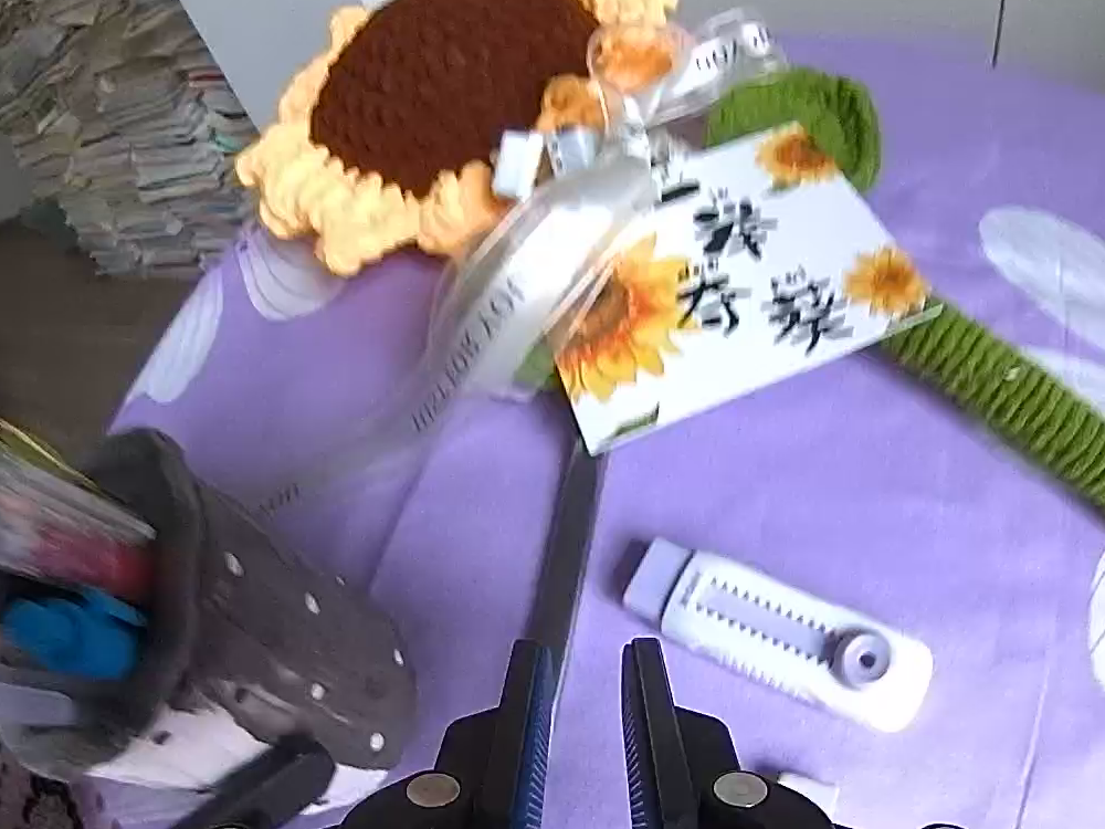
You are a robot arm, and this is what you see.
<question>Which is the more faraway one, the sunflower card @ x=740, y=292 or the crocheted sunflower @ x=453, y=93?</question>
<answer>The crocheted sunflower is farther.</answer>
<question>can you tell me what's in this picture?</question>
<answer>an open gripper is over a purple cloth with a crocheted sunflower, a sunflower card with handwriting-style black characters, a white and lavender slider tool, and a dark spotted holder full of stuff.</answer>
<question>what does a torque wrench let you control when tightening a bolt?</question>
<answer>how much torque is applied</answer>
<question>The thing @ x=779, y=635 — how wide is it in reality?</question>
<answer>Just about 2.5 cm.</answer>
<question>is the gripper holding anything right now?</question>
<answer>no, it looks empty</answer>
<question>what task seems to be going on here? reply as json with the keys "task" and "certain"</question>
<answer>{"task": "possibly tidying or picking up items on a table", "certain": false}</answer>
